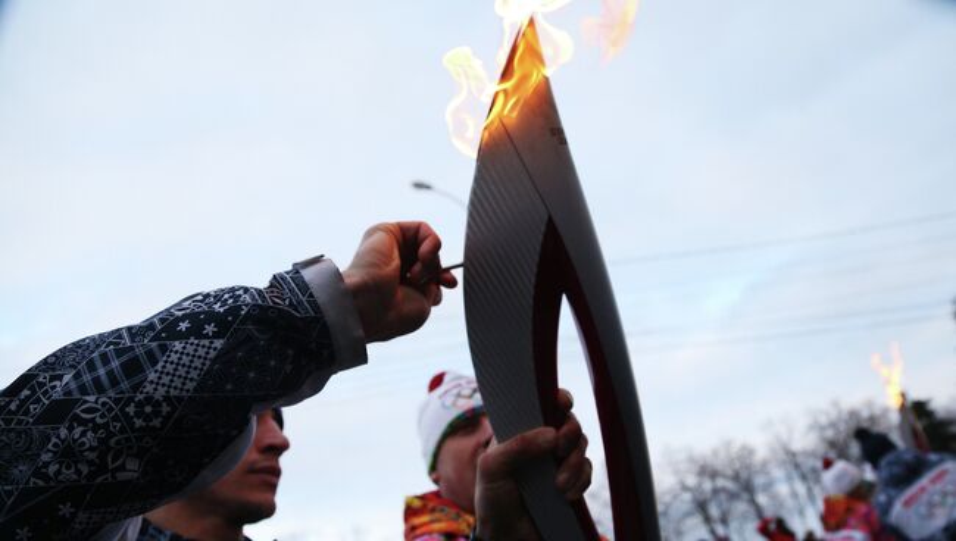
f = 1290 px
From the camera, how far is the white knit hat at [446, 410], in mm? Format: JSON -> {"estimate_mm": 2478}
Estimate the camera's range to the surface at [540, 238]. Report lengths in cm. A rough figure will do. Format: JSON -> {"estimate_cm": 138}
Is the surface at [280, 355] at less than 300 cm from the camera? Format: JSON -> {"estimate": true}
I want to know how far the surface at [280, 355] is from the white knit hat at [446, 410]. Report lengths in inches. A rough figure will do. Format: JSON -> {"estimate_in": 48}
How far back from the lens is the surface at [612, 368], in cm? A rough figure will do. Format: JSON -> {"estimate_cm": 139}
